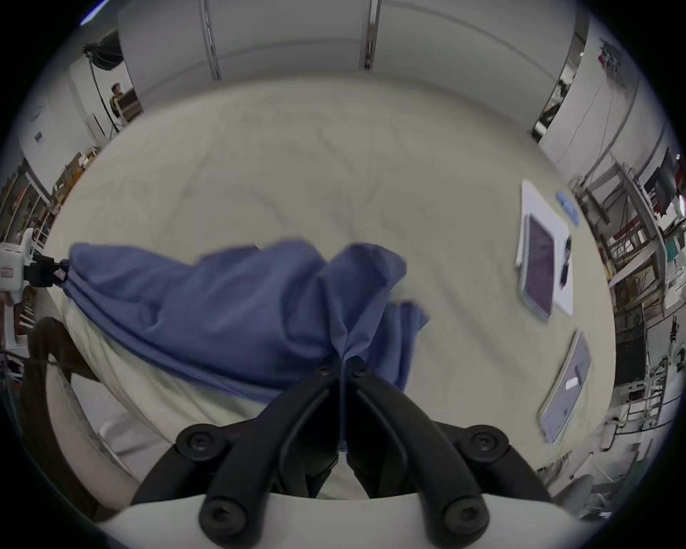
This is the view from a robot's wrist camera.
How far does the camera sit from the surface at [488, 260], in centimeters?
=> About 31.3 cm.
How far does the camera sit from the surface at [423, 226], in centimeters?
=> About 31.4 cm.
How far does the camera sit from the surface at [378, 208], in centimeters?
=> About 31.4 cm.
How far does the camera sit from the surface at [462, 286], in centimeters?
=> About 29.0 cm.
